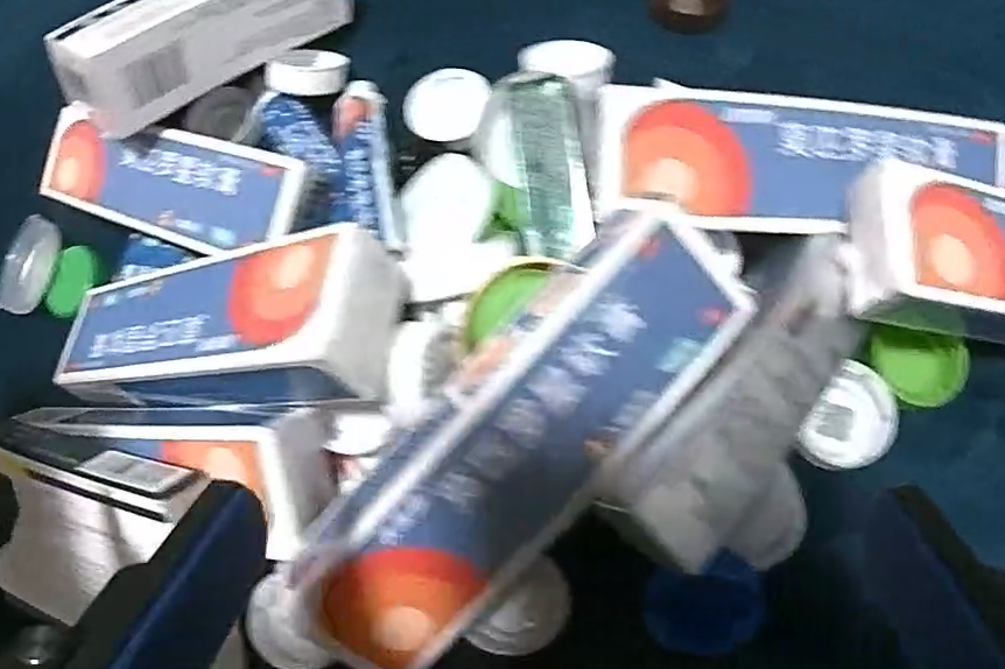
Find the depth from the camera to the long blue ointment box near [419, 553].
roughly 15.3 cm
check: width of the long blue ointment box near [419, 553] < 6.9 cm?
yep
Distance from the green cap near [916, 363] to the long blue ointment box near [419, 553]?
roughly 14.8 cm
